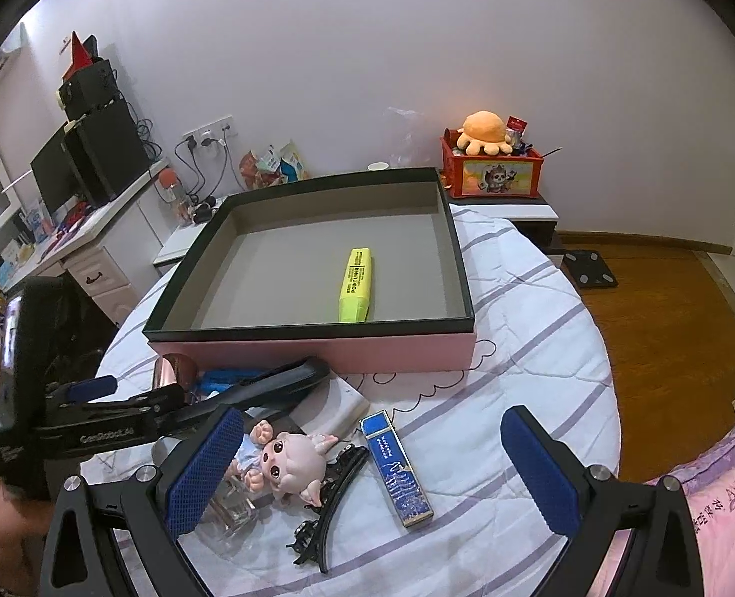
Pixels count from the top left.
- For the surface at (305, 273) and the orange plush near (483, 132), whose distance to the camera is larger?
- The orange plush near (483, 132).
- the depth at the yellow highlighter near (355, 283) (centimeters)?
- Approx. 28.1 cm.
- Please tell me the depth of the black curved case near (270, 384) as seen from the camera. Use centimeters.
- Approx. 18.7 cm.
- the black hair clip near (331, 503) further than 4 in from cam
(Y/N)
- Y.
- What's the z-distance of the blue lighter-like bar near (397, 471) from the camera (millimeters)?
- Approx. 169 mm.
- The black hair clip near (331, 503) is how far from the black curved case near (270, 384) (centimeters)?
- Approx. 8.7 cm.
